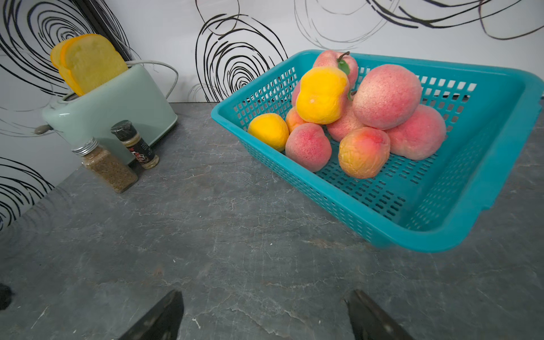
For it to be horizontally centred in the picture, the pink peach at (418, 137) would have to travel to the left.
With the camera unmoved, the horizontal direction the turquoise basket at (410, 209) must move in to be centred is left.
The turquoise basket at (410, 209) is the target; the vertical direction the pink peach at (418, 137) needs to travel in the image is down.
